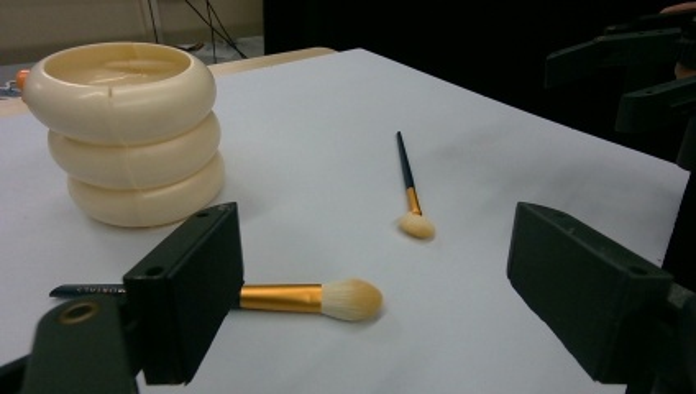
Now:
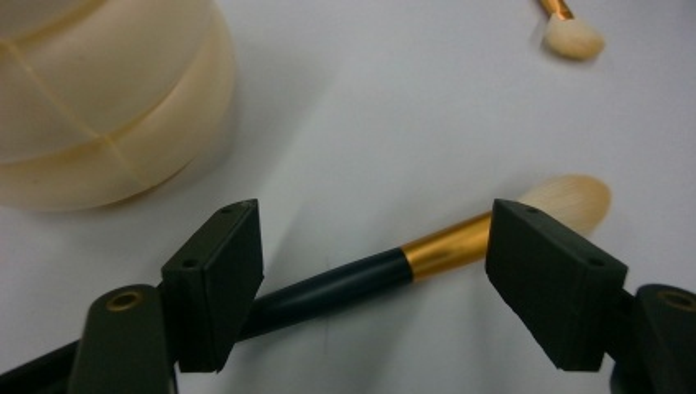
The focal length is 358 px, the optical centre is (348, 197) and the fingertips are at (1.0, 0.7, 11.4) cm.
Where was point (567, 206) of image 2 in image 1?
[339, 290]
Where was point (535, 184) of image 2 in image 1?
[339, 278]
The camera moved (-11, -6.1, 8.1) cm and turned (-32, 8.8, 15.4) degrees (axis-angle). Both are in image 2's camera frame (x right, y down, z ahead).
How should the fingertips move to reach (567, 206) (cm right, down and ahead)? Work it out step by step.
Match in image 1: (339, 290)
Lens distortion: small
With the camera's turn undone = (339, 290) rotated by (32, -8.8, -15.4) degrees = (280, 93)
Disparity in x = 280 - 567 = -287 px
Pixels from centre = 280 - 348 = -68 px
Depth = (focal length · move right - pixels from centre · move ahead) / disparity = (358 · (-11) - (-68) · 8.1) / (-287) = (-3938 - (-550.8)) / (-287) = -3387.2 / (-287) = 11.8 cm
Right of the camera = (x - centre x) · depth / focal length = (567 - 348) · 11.8 / 358 = 7.2 cm
Down from the camera = (y - centre y) · depth / focal length = (206 - 197) · 11.8 / 358 = 0.3 cm
From the fingertips = (right, down, depth) - fingertips = (7.2, 0.3, 11.8) - (1.0, 0.7, 11.4) = (6.2, -0.4, 0.4) cm
Between the fingers? no
